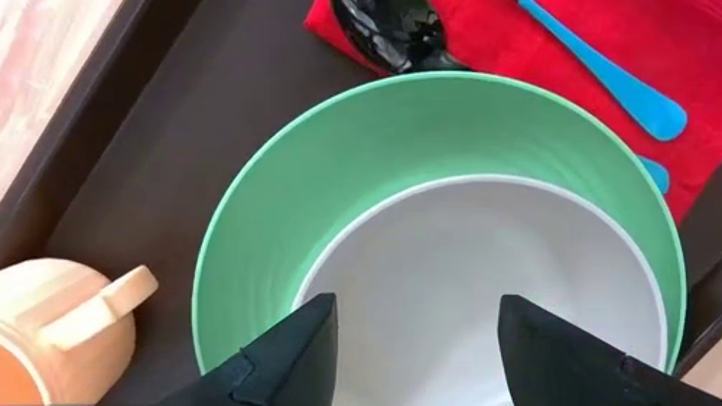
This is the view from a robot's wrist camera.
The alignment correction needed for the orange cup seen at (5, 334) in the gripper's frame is 16 centimetres left and 4 centimetres down.
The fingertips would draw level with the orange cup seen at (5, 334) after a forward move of 6 centimetres.
